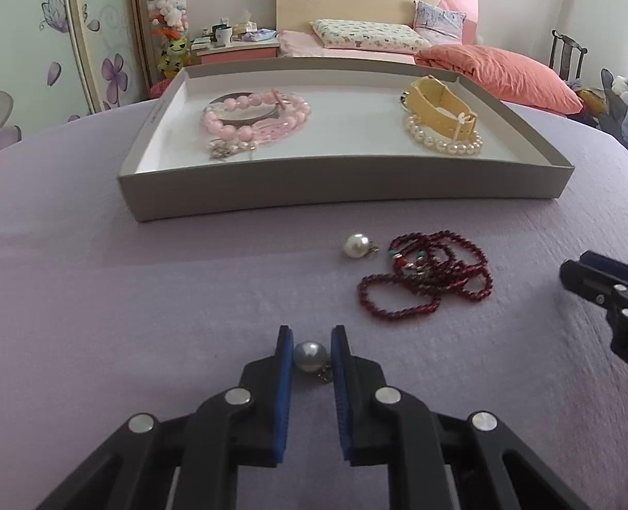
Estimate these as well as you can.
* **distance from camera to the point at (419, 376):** 12.1 centimeters
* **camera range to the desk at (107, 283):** 14.2 centimeters
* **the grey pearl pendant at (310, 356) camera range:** 12.0 centimeters
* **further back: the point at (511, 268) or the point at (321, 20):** The point at (321, 20)
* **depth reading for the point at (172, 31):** 138.0 centimeters
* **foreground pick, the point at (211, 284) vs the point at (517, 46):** The point at (211, 284)
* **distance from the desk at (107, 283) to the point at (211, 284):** 6.0 centimeters
